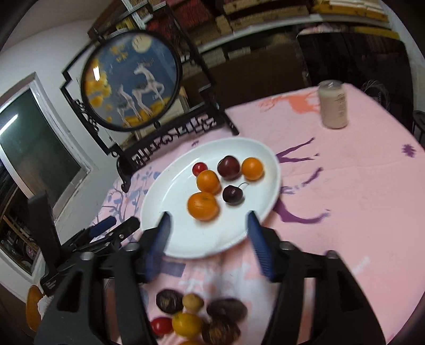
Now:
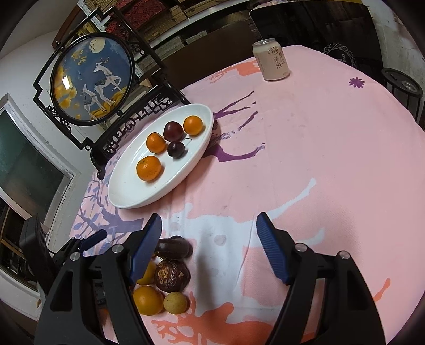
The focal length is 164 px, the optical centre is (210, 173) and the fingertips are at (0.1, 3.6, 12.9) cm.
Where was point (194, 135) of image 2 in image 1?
[252, 180]
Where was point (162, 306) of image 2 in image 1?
out of view
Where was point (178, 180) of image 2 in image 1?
[240, 238]
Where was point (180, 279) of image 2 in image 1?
[233, 339]
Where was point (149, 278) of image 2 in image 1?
[195, 332]
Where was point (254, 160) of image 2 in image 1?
[320, 228]
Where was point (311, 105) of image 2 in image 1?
[372, 171]
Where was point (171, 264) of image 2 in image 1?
[225, 326]
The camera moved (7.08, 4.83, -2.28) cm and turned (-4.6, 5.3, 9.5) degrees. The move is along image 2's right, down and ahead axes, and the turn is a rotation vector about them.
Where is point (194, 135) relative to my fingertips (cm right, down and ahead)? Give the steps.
Match in image 1: (252, 180)
Lens distortion: small
Corrected for the turn = (252, 180) rotated by (4.6, -5.3, -9.5) degrees = (236, 161)
Disparity in x = 236 - 194 = 42 px
Pixels from centre = 236 - 210 = 26 px
Depth = (focal length × move right - pixels from centre × move ahead) / disparity = (164 × 7.08 - 26 × (-2.28)) / 42 = (1161.12 - (-59.28)) / 42 = 1220.4 / 42 = 29.1 cm
Right of the camera ≈ -3.0 cm
Down from the camera ≈ -7.0 cm
From the fingertips = (right, down, depth) - fingertips = (-3.0, -7.0, 29.1) - (0.1, 3.6, 12.9) = (-3.1, -10.6, 16.2) cm
If I closed now, would that point be between the fingertips? no
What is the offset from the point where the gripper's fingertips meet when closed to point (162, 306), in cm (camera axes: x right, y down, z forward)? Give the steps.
Match in image 1: out of view, so can't triangulate
Depth by eye ≈ 12.5 cm
Right of the camera ≈ -5.1 cm
Down from the camera ≈ 14.2 cm
From the fingertips = (right, down, depth) - fingertips = (-5.1, 14.2, 12.5) - (0.1, 3.6, 12.9) = (-5.2, 10.6, -0.4) cm
If I closed now, would that point be between the fingertips? no
